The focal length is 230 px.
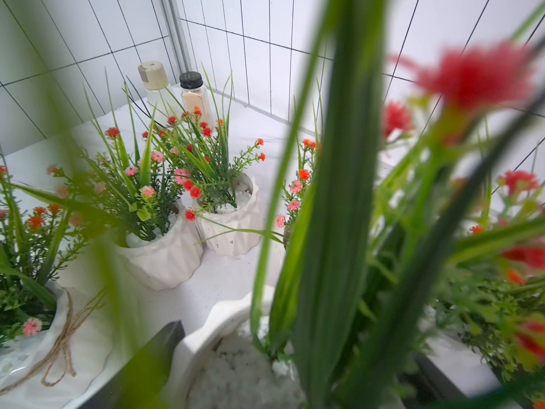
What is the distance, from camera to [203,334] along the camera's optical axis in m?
0.084

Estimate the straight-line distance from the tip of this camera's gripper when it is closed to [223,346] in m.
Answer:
0.023

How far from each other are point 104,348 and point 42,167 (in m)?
0.405

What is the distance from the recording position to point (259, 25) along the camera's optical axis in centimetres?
48.3

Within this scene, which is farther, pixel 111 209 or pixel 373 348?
pixel 111 209

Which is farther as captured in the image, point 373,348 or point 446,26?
point 446,26

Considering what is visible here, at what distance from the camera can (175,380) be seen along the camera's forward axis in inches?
2.96

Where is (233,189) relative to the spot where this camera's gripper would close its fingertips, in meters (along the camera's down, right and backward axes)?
(-0.067, -0.052, -0.187)

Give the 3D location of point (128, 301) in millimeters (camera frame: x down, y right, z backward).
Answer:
(111, -176, -287)

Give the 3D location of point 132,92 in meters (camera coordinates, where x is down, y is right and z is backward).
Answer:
(-0.288, -0.383, -0.642)

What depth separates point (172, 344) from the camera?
0.263 feet

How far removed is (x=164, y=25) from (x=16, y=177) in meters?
0.487

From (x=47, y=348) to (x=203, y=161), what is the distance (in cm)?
19.0

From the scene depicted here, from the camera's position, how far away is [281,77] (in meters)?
0.513

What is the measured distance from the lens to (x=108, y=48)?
1.867ft

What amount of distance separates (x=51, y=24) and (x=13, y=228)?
529 mm

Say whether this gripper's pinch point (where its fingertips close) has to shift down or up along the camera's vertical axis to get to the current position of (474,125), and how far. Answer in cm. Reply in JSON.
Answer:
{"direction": "up", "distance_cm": 6.6}

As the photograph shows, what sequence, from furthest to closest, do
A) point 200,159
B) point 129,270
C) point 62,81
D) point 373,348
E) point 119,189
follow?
point 62,81
point 129,270
point 200,159
point 119,189
point 373,348

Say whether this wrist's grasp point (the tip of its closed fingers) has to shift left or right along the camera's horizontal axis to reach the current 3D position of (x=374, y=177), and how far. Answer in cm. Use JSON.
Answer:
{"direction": "right", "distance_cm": 1.7}

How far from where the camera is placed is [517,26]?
0.848 ft

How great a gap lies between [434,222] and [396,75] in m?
0.407

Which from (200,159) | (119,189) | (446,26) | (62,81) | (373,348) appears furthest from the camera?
(62,81)

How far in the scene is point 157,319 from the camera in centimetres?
27.3

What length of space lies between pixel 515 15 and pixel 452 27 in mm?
59

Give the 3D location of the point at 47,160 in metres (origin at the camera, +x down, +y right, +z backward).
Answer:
(-0.082, -0.451, -0.475)

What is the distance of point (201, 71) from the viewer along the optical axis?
684 millimetres
